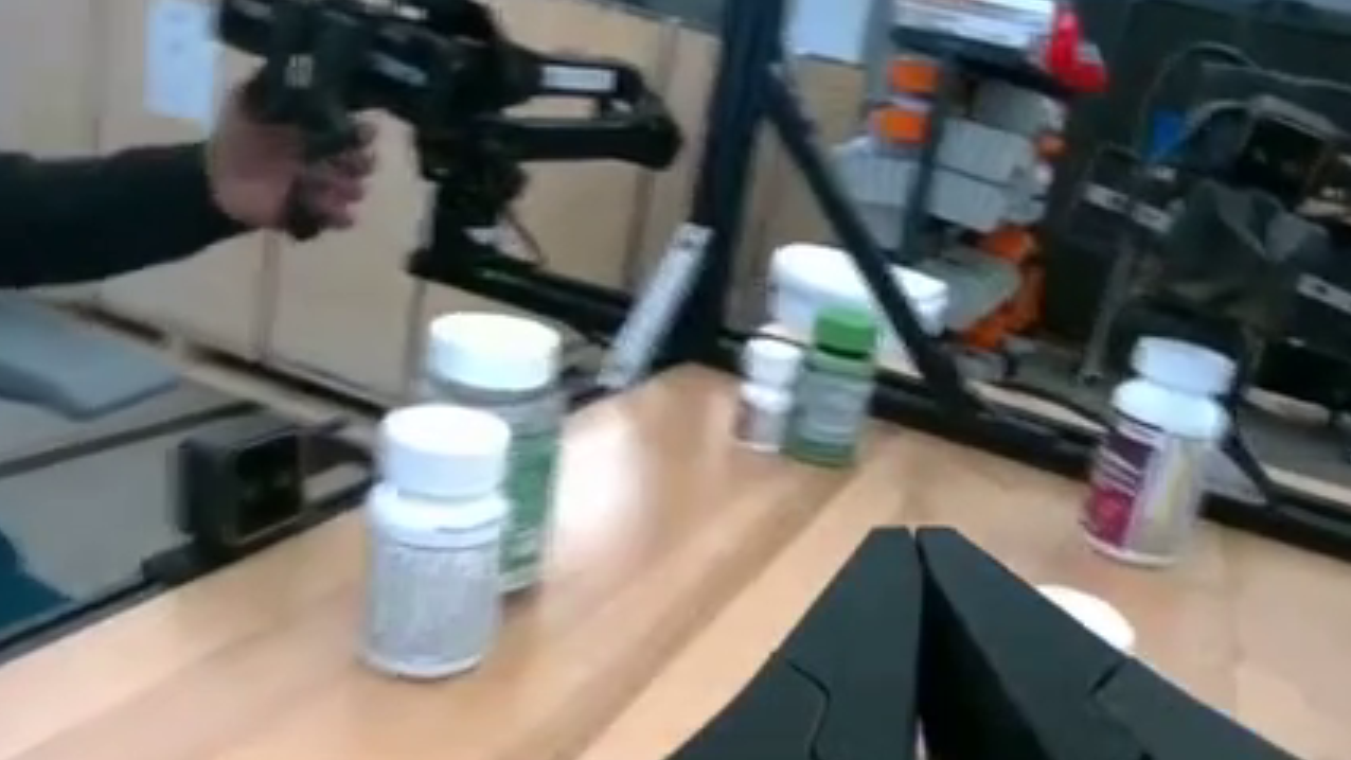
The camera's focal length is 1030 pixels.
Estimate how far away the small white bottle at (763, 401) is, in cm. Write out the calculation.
Physical span ≈ 7.1 cm
Opposite edges: (754, 450), (776, 341)
Apparent span = √((776 - 754)² + (450 - 341)²) = 111 px
Distance = focal length · physical span / apparent span = 1030 · 7.1 / 111 = 65.9 cm
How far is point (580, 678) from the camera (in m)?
0.402
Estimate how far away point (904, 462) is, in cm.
70.5
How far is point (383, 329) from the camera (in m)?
2.373
